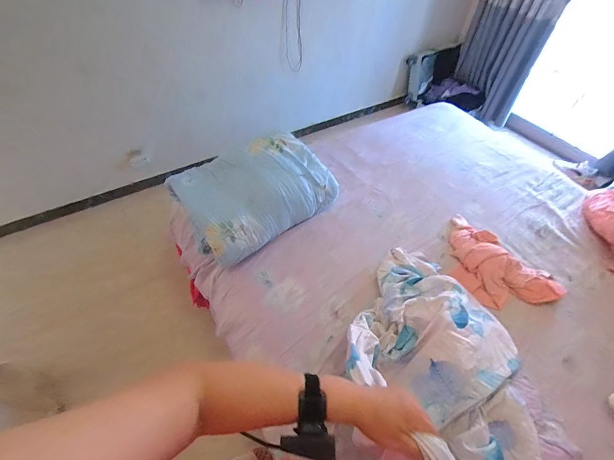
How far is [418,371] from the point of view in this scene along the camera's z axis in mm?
871

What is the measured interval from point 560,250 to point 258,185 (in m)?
1.31

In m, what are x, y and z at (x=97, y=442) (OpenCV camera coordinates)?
(-0.180, 0.182, 0.253)

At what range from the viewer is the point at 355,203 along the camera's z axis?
138.1cm

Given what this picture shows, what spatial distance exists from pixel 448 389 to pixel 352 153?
3.966 ft

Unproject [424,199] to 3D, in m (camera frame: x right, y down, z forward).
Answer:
(0.561, -0.145, 1.411)

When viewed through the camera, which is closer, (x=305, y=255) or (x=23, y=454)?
(x=23, y=454)

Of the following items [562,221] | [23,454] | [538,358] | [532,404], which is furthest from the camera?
[562,221]

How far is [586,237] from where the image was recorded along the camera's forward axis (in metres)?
1.30

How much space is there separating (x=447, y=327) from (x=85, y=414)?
882 millimetres

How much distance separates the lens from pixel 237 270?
1154mm

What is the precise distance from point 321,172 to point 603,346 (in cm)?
116.4

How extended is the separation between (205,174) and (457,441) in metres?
1.14

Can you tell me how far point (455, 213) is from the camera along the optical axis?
53.38 inches

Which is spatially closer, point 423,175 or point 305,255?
point 305,255

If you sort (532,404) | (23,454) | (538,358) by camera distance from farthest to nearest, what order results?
(538,358) > (532,404) > (23,454)

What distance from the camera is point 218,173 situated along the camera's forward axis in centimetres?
114.8

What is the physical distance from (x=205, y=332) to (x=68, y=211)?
47.25 inches

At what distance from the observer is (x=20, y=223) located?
2.02 meters

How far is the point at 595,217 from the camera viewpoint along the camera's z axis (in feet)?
4.15

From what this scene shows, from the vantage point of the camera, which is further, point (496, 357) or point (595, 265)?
point (595, 265)

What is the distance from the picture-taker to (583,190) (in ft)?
4.98

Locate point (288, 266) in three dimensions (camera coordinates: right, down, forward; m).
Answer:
(-0.073, 0.146, 1.169)
